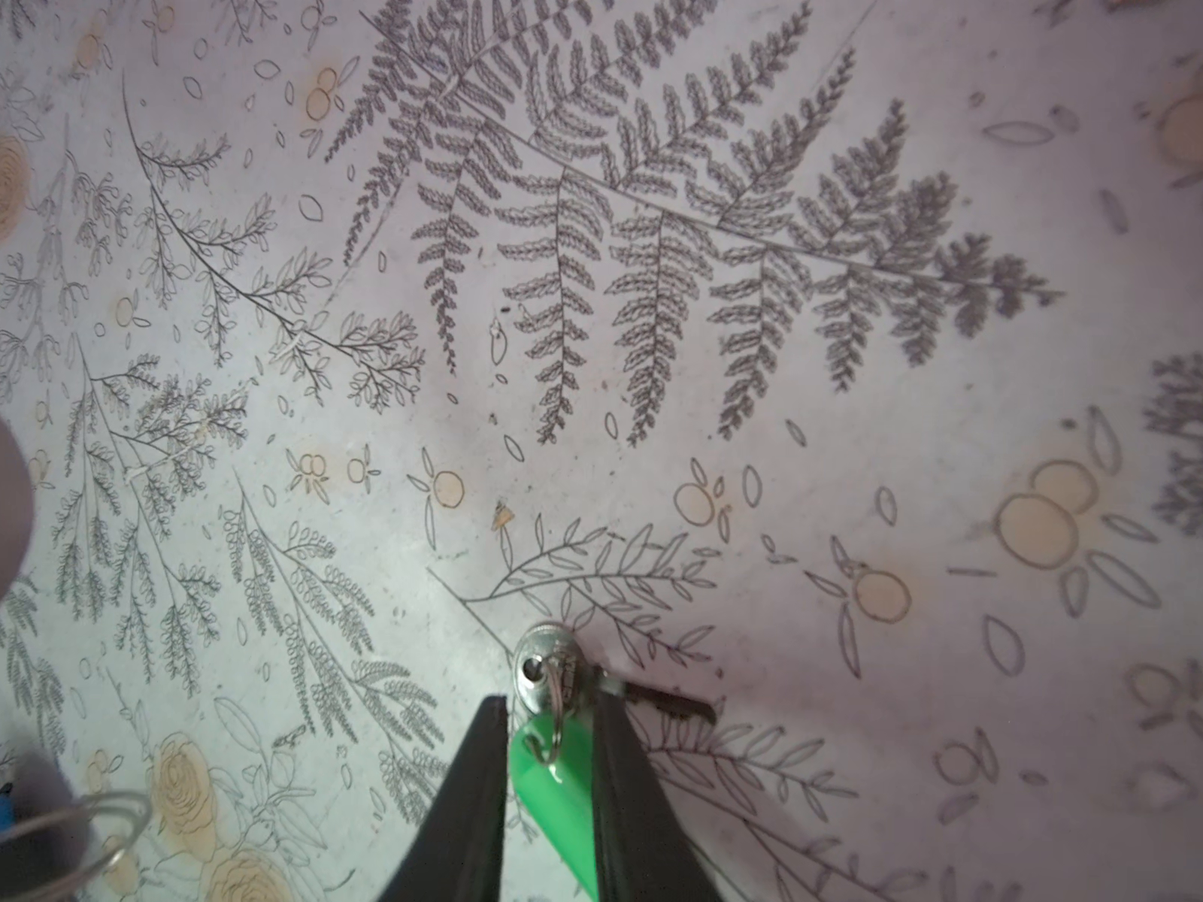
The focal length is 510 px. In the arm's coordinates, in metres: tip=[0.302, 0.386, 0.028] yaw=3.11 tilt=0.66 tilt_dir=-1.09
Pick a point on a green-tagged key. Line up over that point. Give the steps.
Green-tagged key: at (559, 773)
Where the gripper would land: (560, 708)
Gap right in the picture ≈ -0.001 m
Gap up in the picture ≈ -0.012 m
Picture right, in the arm's axes = (cos(yaw), sin(yaw)) = (cos(3.11), sin(3.11)) = (-1.000, 0.032)
Picture up, in the arm's axes = (-sin(yaw), cos(yaw)) = (-0.032, -1.000)
Move = gap right × picture right + gap up × picture up = -0.001 × (-1.000, 0.032) + (-0.012) × (-0.032, -1.000) = (0.001, 0.012) m
Goal = tip + move = (0.302, 0.386) + (0.001, 0.012) = (0.303, 0.398) m
Distance to move = √(0.001² + 0.012²) = 0.012 m
Lined up to begin with (within 0.02 m)? 0.012 < 0.02, so yes
